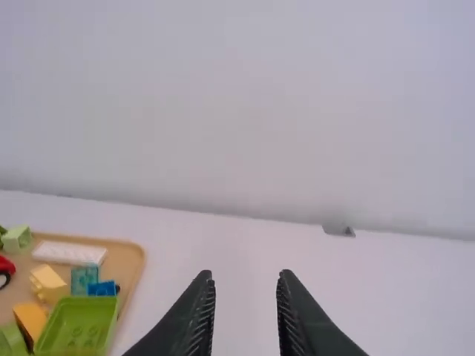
> Say the tan tray at <124, 262> is blown leftward. Does it drift toward the middle or the edge of the image?
The edge.
> To tow the red car at <7, 267> toward the nearer side edge of the picture, do you pull it left?
Yes.
> Would taping a card over the right half of the image leave the tan tray at <124, 262> mostly uncovered?
Yes.
